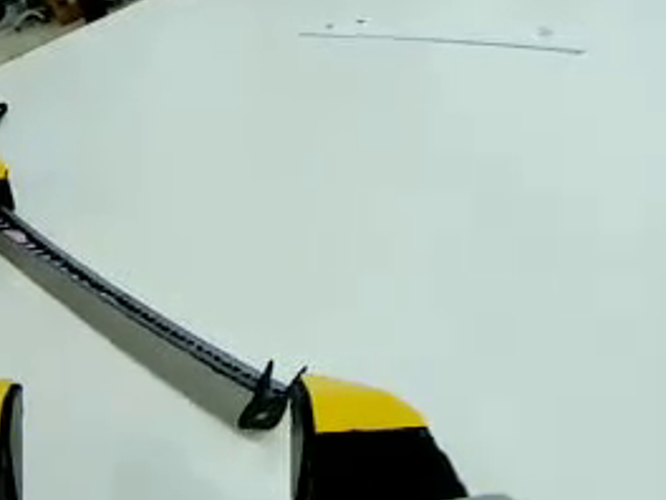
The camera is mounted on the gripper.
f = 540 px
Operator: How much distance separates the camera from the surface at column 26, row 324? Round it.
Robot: 23 cm
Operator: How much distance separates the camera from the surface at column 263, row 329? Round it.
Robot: 22 cm
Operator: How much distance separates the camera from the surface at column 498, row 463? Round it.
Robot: 16 cm
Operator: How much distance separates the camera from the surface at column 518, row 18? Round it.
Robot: 48 cm
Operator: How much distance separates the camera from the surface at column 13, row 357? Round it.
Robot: 21 cm
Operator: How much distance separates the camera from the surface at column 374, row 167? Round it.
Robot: 31 cm
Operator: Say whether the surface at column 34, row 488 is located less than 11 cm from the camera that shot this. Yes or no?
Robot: No
